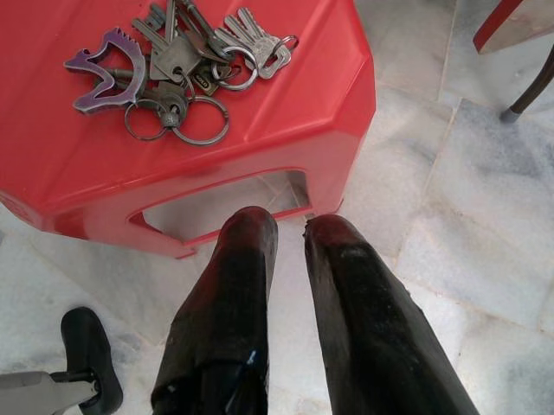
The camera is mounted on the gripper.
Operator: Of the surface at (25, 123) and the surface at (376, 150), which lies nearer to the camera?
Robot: the surface at (25, 123)
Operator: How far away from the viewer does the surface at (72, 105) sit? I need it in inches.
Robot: 8.8 inches
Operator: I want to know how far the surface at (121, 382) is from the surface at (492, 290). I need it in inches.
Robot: 27.4 inches
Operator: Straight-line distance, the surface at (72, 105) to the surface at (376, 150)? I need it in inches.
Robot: 21.4 inches
